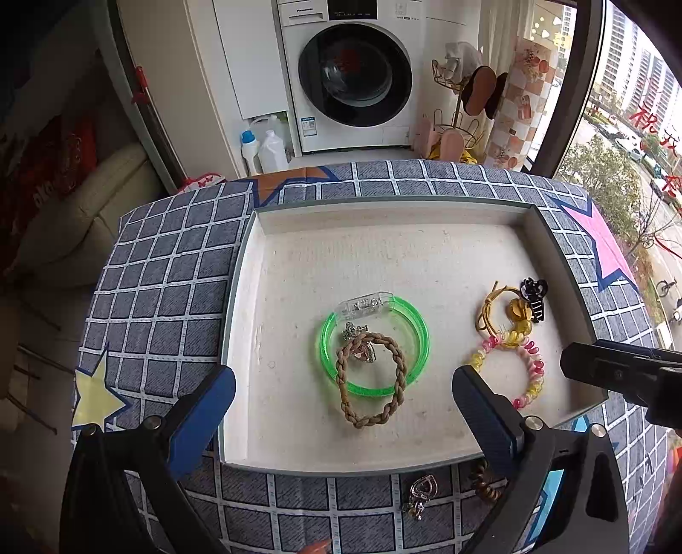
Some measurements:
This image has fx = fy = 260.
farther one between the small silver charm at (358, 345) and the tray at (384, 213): The tray
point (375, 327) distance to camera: 0.197 m
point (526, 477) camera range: 0.043 m
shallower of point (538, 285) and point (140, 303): Point (538, 285)
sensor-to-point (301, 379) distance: 0.182 m
